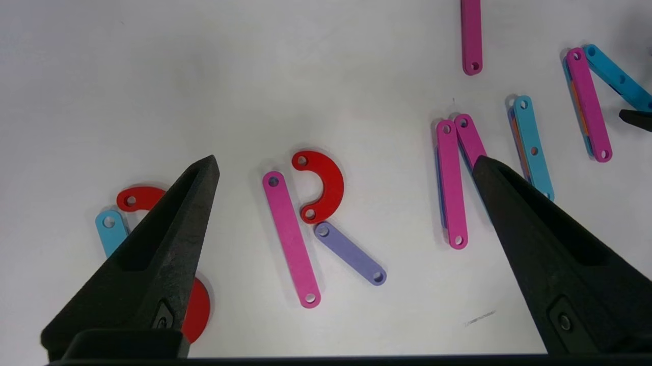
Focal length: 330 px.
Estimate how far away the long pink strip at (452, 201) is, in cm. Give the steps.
Physical size: about 13.0 cm
Endpoints: (444, 120), (458, 248)
Size in pixels = sqrt((458 - 444)^2 + (248 - 120)^2) = 129 px
Distance from the camera = focal length * physical size / size in pixels = 330 * 13.0 / 129 = 33.3 cm
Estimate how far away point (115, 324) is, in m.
0.06
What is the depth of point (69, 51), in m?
0.28
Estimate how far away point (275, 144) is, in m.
0.30
